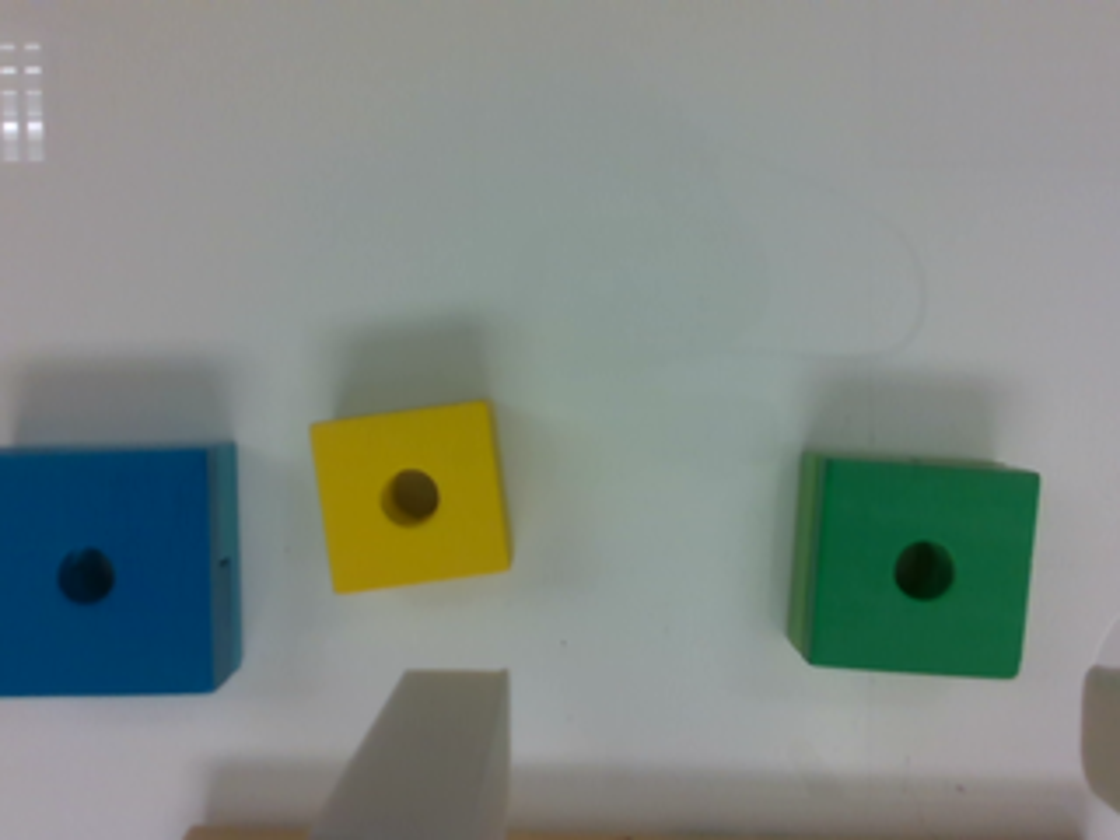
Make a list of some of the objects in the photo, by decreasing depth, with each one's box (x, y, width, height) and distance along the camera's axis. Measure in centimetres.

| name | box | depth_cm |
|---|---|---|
| green block | [788, 452, 252, 227] | 31.0 |
| yellow block | [312, 402, 199, 190] | 30.7 |
| blue block | [0, 444, 242, 252] | 28.9 |

